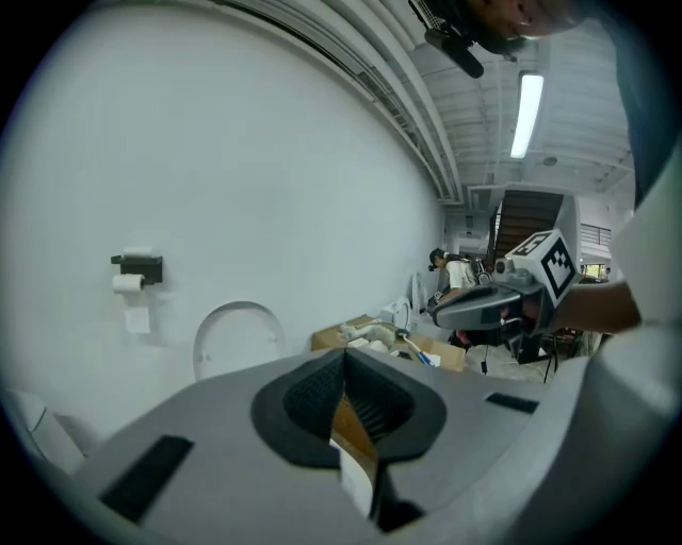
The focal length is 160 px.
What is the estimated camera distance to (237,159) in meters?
0.516

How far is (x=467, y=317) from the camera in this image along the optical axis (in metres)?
0.137

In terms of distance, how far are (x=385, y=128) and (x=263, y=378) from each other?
1.938 metres

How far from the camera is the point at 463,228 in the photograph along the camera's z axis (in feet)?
12.701

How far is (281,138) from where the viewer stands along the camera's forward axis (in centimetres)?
62.8

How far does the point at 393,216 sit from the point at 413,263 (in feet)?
2.873

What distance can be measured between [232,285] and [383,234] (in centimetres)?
120.4

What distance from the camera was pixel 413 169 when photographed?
5.884 feet

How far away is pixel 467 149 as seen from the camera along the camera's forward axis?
1593 millimetres

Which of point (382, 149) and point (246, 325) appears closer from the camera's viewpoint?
point (246, 325)

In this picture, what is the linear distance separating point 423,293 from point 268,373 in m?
2.358

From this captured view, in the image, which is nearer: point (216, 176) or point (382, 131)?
point (216, 176)

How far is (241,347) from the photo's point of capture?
0.475 m

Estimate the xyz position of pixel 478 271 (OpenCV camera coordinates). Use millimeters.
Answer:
(1270, 8, 1209)

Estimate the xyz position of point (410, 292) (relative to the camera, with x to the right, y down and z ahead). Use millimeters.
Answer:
(990, 298, 2146)

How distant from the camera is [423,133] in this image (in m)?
1.233

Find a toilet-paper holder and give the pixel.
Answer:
(137, 268)

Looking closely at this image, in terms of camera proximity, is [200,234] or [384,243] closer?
[200,234]
